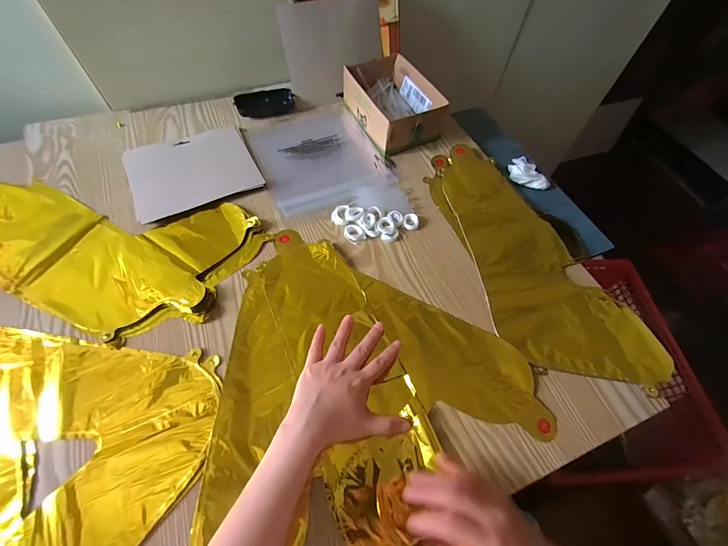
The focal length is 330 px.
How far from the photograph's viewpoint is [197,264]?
0.470 metres

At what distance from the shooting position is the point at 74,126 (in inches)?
24.45

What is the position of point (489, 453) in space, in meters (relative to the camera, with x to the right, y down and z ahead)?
(0.137, 0.198, 0.364)

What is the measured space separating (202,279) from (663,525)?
2.757 feet

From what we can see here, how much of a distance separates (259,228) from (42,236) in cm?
31.0

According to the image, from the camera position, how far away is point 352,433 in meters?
0.343

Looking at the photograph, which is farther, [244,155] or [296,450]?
[244,155]

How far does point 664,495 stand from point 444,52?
1.065 metres

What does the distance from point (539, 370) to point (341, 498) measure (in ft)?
0.912

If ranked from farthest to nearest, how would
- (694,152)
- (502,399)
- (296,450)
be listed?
(694,152) > (502,399) > (296,450)

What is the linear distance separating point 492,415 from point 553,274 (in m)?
0.221

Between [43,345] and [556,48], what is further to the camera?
[556,48]

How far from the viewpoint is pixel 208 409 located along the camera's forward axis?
1.229 ft

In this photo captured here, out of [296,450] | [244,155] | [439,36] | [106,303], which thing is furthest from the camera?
[439,36]

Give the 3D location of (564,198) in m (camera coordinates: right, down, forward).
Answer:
(0.364, -0.135, 0.601)

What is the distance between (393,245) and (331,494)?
0.325 meters

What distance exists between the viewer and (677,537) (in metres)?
0.546

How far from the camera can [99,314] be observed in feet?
1.400

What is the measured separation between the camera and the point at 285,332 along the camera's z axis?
1.405 feet

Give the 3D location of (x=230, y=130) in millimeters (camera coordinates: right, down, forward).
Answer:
(-251, -269, 623)

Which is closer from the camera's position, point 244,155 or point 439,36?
point 244,155

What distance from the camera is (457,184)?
1.885ft

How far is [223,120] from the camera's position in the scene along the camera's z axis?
2.125 ft
